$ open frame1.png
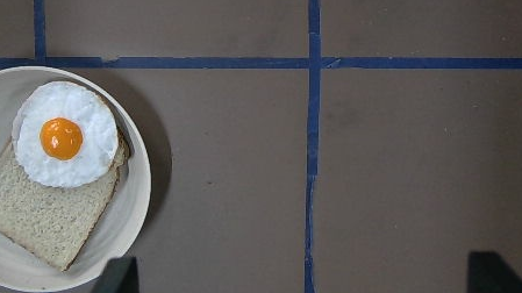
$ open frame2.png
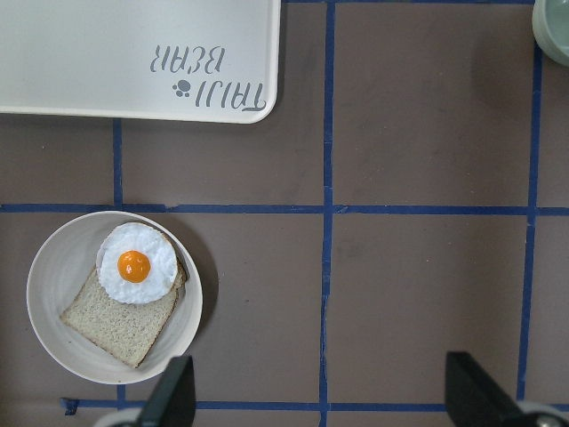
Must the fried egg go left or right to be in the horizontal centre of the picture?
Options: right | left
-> right
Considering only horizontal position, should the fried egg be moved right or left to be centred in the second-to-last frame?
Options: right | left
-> right
